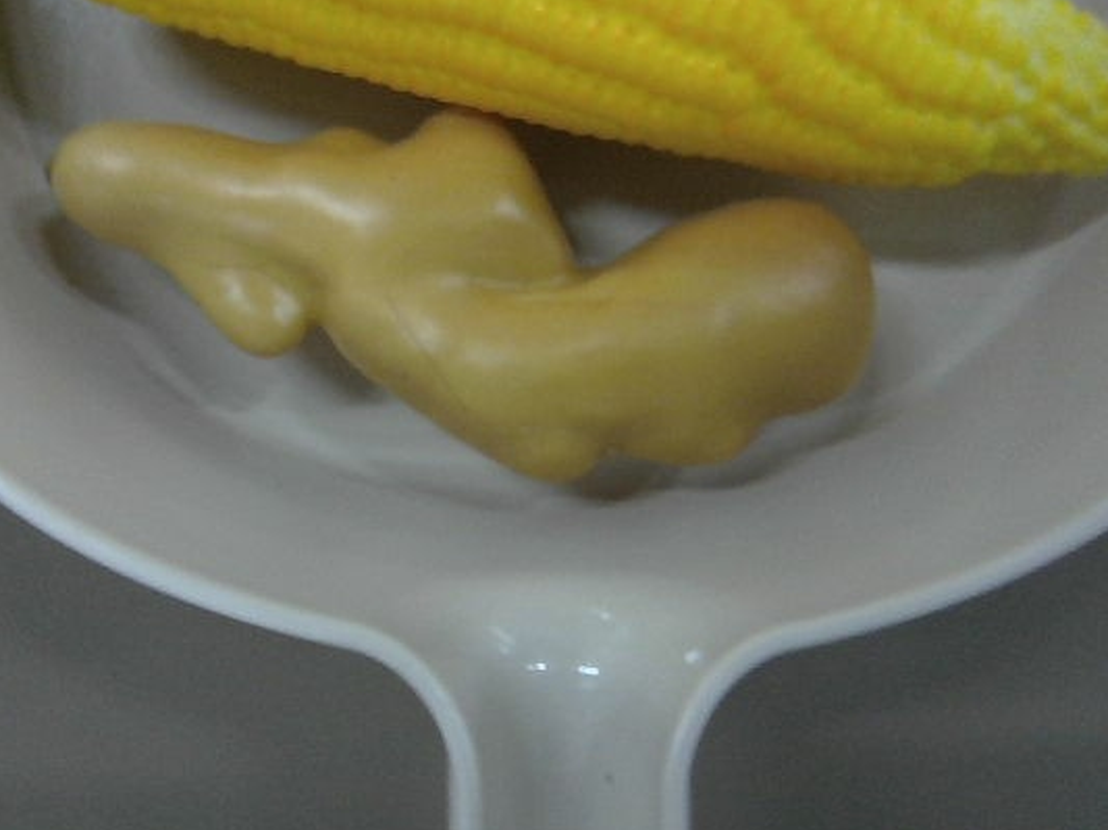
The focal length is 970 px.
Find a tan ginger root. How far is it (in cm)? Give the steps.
Location: (420, 246)
Edges: (52, 177), (848, 386)
Apparent span = sqrt((848 - 52)^2 + (386 - 177)^2) = 823 px
Actual span: about 13.6 cm
Distance from the camera = focal length * actual span / apparent span = 970 * 13.6 / 823 = 16.0 cm
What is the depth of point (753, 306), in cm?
15.0
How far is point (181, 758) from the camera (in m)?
0.20
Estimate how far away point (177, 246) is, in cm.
16.3
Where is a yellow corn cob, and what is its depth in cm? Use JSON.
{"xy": [886, 73], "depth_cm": 13.9}
